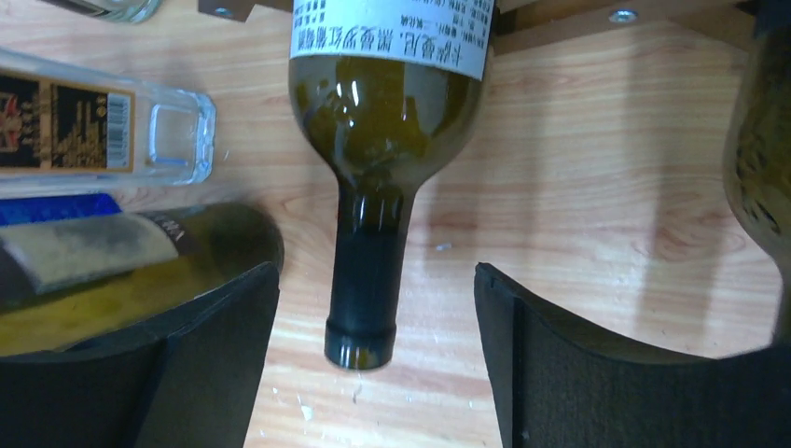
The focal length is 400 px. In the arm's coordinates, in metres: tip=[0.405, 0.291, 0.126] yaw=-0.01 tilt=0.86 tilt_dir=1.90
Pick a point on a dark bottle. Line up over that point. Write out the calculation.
Dark bottle: pixel (756, 173)
Going straight down, the gripper lands at: (381, 271)
Gap right in the image ≈ 0.118 m
Gap up in the image ≈ 0.036 m
Image right, in the arm's axes = (cos(yaw), sin(yaw)) = (cos(-0.01), sin(-0.01)) = (1.000, -0.010)
Image up, in the arm's axes = (-sin(yaw), cos(yaw)) = (0.010, 1.000)
Move = gap right × image right + gap up × image up = 0.118 × (1.000, -0.010) + 0.036 × (0.010, 1.000) = (0.118, 0.035) m
Goal = tip + move = (0.405, 0.291) + (0.118, 0.035) = (0.523, 0.326) m
Distance to move = √(0.118² + 0.035²) = 0.123 m
Lined up before moving (within 0.02 m)? 0.123 ≥ 0.02, so no
